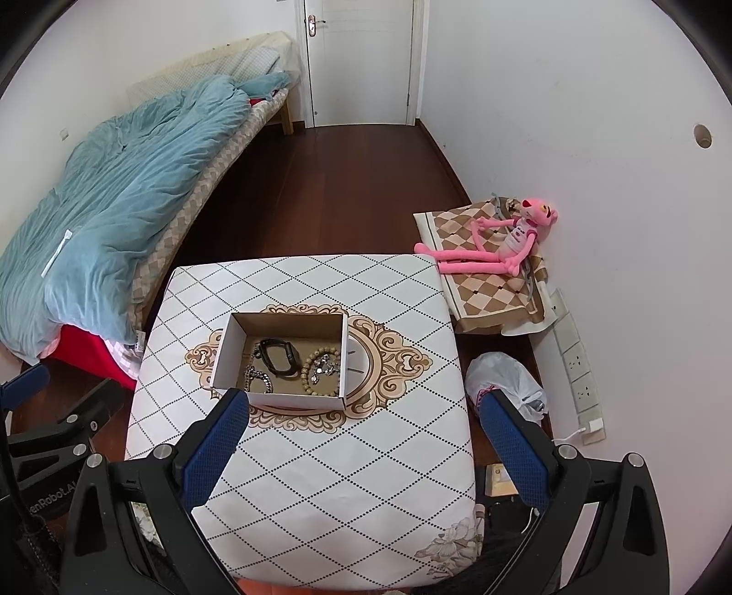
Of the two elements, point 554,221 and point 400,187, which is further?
point 400,187

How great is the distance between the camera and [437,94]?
4.818 feet

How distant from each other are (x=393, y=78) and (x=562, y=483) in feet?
8.221

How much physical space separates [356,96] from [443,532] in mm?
2574

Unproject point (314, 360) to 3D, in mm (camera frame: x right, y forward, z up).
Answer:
(-77, 426, -76)

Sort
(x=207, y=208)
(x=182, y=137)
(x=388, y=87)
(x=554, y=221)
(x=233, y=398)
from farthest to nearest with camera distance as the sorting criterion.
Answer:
(x=388, y=87) → (x=207, y=208) → (x=182, y=137) → (x=554, y=221) → (x=233, y=398)

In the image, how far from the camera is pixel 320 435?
367mm

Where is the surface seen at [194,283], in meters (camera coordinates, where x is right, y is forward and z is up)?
(-0.360, 0.518, 0.059)

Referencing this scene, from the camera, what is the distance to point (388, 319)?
0.471 meters

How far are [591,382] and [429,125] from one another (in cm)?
203.3

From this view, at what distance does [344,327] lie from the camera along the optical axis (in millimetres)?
380

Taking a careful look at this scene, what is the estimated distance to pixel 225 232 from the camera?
50.03 inches

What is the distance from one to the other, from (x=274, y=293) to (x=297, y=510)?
36.9 cm

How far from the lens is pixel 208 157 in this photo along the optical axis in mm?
779

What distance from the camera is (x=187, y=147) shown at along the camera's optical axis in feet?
2.265

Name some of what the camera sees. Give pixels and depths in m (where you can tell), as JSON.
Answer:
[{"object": "table", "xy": [338, 494], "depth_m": 0.320}, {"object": "plastic bag", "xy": [503, 379], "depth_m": 0.721}, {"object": "black wristband", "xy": [279, 357], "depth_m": 0.432}, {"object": "silver chain", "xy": [256, 374]}, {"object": "open cardboard box", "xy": [223, 355], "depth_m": 0.367}, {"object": "wooden bead bracelet", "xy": [320, 372]}]

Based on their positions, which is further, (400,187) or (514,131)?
(400,187)

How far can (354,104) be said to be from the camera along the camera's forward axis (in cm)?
188.2
